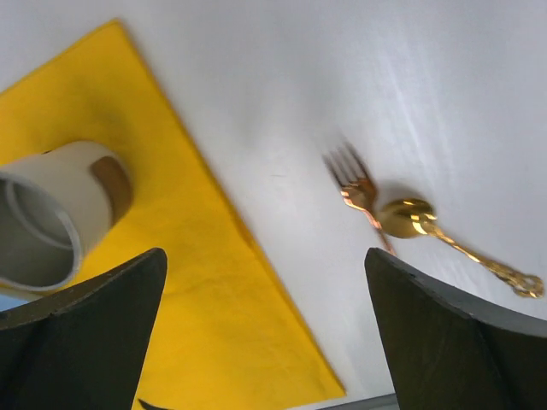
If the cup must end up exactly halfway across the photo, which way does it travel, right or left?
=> right
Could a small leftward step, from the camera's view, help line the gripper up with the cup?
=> yes
